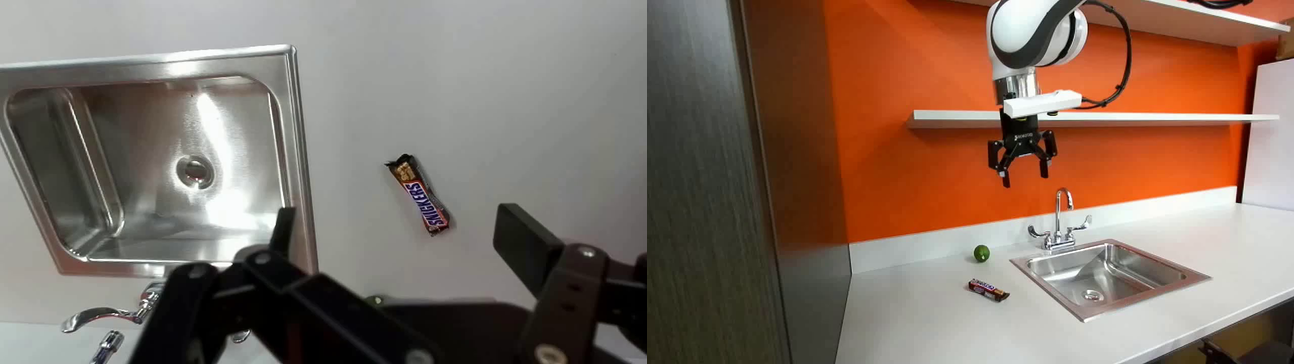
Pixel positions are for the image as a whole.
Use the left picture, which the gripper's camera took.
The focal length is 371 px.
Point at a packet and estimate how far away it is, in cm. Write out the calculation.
Location: (417, 193)
Edges: (398, 158), (445, 230)
Apparent size = √((445 - 398)² + (230 - 158)²) = 86 px
True size ≈ 12.5 cm
Depth = focal length · true size / apparent size = 371 · 12.5 / 86 = 53.9 cm
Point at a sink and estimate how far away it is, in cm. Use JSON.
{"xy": [291, 131], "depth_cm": 49.3}
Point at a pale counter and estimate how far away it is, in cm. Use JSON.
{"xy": [504, 101], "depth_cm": 44.8}
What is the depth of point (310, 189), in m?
0.537
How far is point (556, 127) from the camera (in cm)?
45.1
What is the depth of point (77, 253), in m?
0.658
